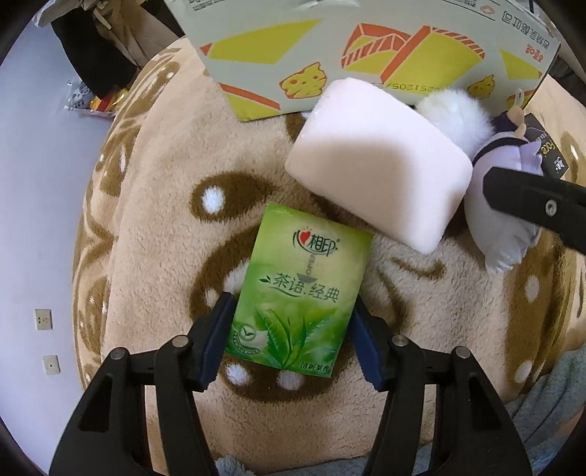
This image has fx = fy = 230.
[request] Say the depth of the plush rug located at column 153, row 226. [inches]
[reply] 5.8
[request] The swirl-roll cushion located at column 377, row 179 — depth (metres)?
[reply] 0.078
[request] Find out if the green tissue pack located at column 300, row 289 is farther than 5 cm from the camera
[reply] Yes
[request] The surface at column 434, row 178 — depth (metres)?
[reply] 0.074
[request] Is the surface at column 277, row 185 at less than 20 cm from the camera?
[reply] Yes
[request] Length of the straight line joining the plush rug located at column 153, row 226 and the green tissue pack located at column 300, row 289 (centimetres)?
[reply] 12.4
